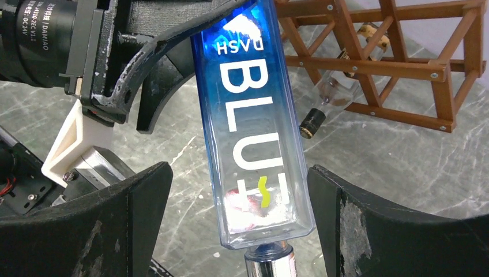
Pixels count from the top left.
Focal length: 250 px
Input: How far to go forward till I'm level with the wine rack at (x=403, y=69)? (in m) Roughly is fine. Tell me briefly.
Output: 0.19 m from the fingertips.
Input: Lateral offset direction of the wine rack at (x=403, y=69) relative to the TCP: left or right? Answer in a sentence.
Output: I'm going with right.
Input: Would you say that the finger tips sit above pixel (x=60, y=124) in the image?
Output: No.
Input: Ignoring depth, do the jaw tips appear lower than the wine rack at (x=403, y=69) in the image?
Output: Yes.
